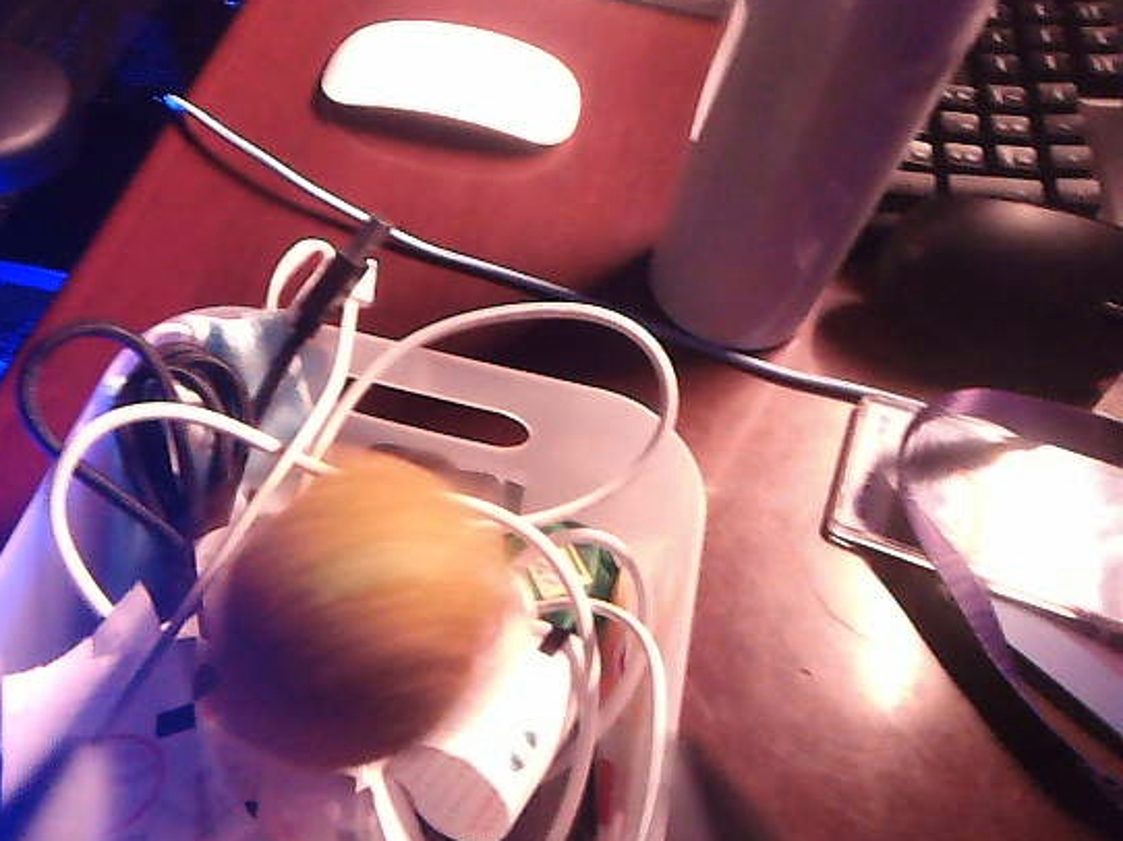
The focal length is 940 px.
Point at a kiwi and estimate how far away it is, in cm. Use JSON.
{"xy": [361, 610], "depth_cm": 18.0}
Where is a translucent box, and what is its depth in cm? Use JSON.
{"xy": [668, 574], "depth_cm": 22.1}
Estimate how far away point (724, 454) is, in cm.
33.0
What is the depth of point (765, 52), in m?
0.264
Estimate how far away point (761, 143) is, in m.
0.281
